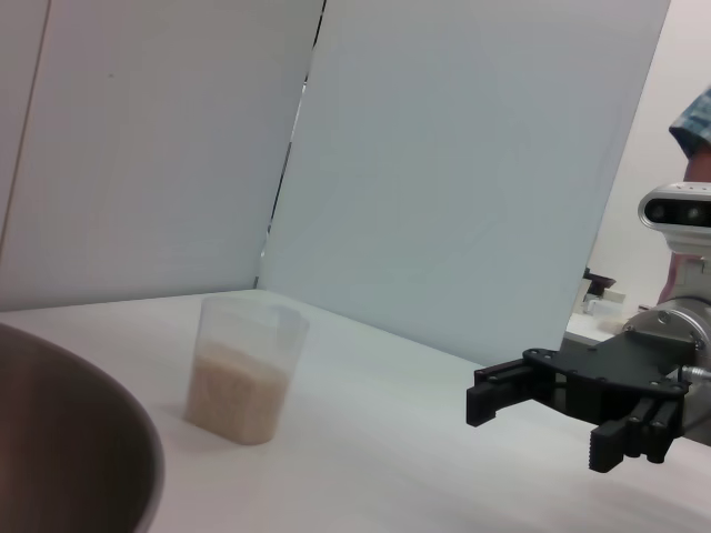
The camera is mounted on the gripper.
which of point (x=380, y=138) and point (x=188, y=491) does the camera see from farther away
point (x=380, y=138)
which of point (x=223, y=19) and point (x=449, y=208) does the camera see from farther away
point (x=449, y=208)
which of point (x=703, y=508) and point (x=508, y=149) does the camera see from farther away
point (x=508, y=149)
